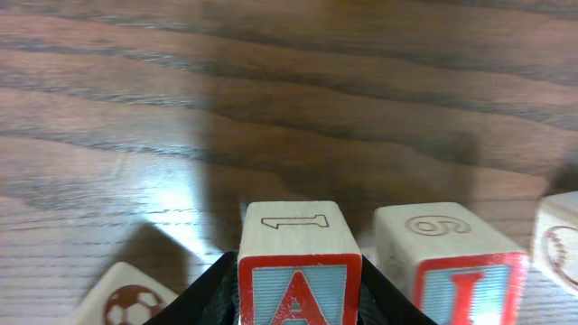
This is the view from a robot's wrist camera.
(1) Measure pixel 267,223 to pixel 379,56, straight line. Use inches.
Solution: 2
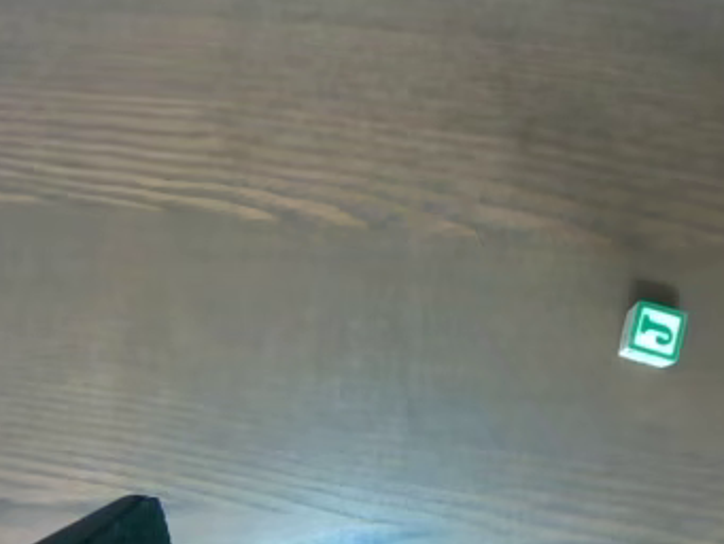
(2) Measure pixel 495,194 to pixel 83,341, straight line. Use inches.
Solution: 11
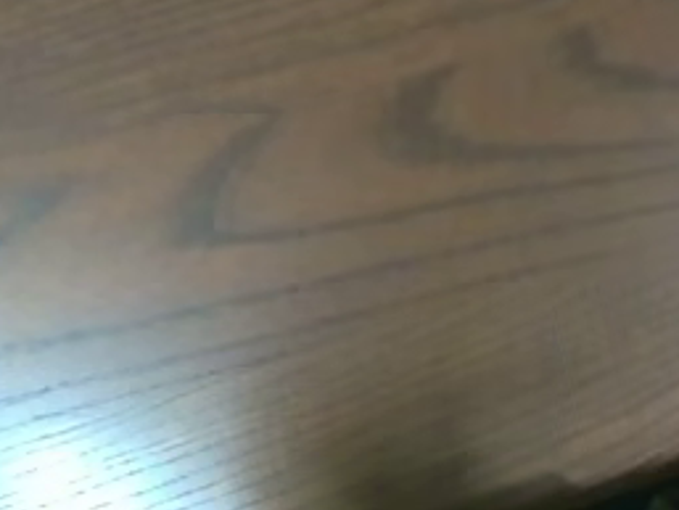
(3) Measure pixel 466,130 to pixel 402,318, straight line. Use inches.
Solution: 3
